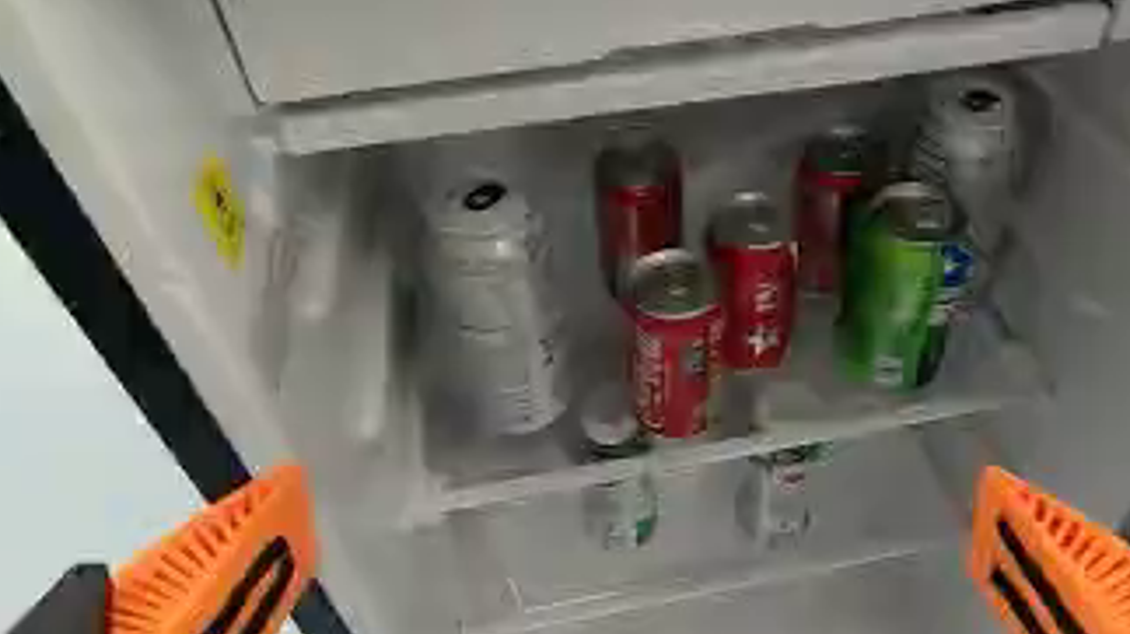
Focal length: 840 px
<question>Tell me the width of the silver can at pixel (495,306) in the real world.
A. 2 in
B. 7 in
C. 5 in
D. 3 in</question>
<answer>A</answer>
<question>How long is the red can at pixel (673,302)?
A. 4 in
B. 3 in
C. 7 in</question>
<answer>A</answer>
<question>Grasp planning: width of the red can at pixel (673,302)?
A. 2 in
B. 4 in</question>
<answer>A</answer>
